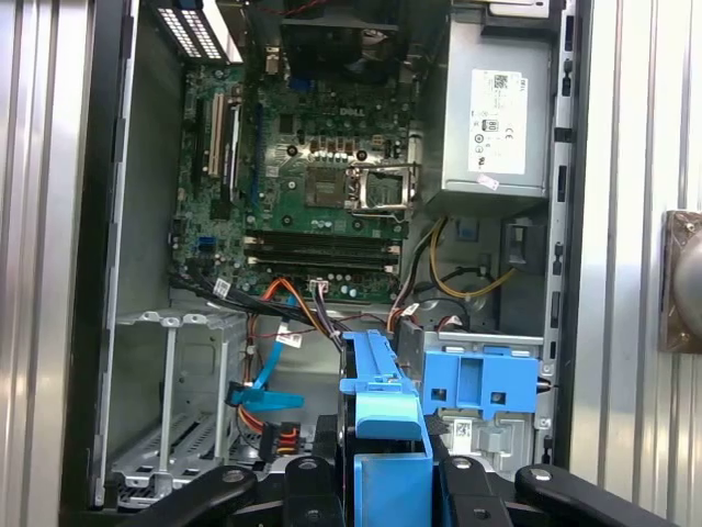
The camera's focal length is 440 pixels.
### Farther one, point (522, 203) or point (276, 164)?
point (276, 164)

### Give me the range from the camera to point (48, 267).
approximately 480 mm

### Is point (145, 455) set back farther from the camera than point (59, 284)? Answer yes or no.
no

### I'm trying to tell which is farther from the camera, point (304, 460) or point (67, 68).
point (67, 68)

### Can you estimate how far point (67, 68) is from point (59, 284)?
approximately 244 mm

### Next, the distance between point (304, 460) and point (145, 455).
approximately 303 mm

